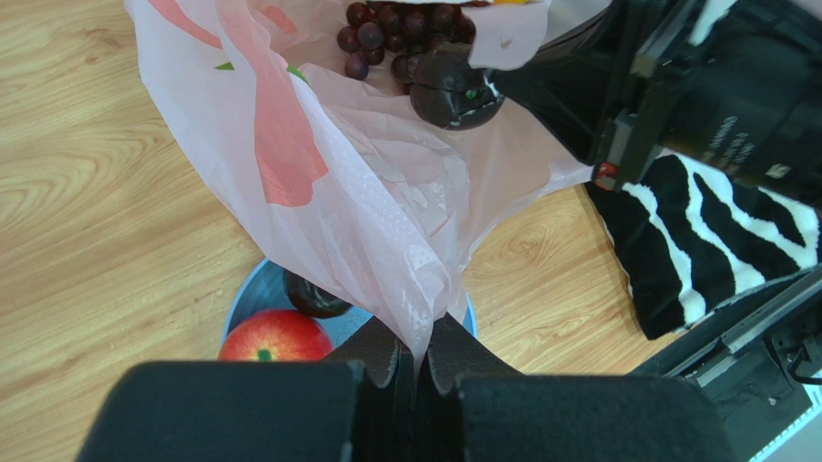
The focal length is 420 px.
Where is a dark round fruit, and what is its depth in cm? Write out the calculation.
Pixel: (453, 92)
Endpoints: (426, 54), (474, 127)
Span in pixels = sqrt((474 - 426)^2 + (127 - 54)^2) = 87 px
True span: about 5.4 cm
Distance from the camera = focal length * true span / span in pixels = 420 * 5.4 / 87 = 26.1 cm
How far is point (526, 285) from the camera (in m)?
0.395
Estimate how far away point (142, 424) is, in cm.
3.0
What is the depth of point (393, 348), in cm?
8.5
